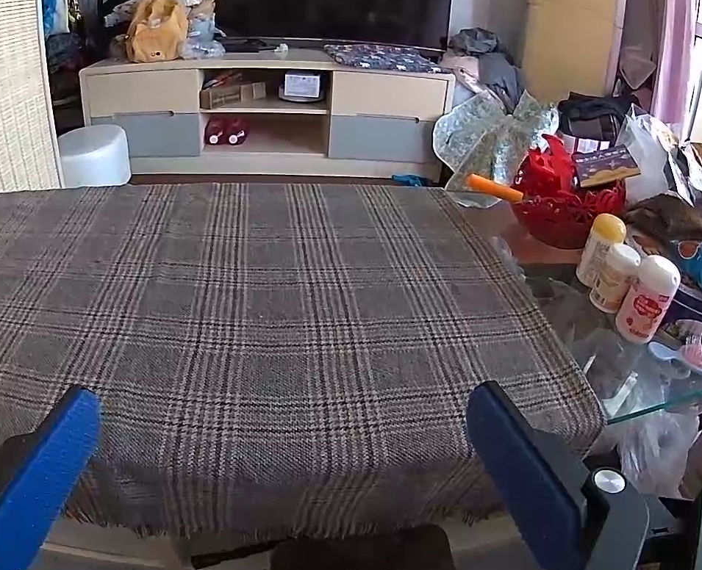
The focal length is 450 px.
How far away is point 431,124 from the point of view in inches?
67.85

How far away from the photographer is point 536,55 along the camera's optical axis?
5.753 ft

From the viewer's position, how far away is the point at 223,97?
1622 millimetres

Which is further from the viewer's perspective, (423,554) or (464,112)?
(464,112)

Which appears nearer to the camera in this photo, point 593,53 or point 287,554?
point 287,554

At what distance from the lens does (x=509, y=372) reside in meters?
0.448

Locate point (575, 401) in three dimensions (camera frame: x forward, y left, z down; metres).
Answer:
(0.417, -0.234, 0.120)

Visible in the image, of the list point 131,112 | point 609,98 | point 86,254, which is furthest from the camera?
point 609,98

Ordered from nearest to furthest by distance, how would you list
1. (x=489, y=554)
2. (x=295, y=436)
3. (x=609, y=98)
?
(x=295, y=436) < (x=489, y=554) < (x=609, y=98)

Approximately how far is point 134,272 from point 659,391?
65.6 centimetres

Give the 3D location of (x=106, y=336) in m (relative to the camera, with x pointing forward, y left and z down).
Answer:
(0.418, 0.250, 0.056)

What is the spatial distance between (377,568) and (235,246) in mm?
463

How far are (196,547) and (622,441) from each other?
0.608 meters

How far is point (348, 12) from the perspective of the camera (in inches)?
69.49

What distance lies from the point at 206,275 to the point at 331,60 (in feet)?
4.501

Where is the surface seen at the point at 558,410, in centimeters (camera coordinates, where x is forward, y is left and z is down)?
(40.7, -20.8, 12.5)

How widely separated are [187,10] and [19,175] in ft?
3.262

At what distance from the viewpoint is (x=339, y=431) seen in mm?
370

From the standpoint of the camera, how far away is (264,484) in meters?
0.338

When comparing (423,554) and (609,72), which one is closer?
(423,554)

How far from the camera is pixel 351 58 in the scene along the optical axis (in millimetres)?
1621

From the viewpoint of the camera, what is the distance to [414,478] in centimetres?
37.3

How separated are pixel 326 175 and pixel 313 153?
10.2 cm
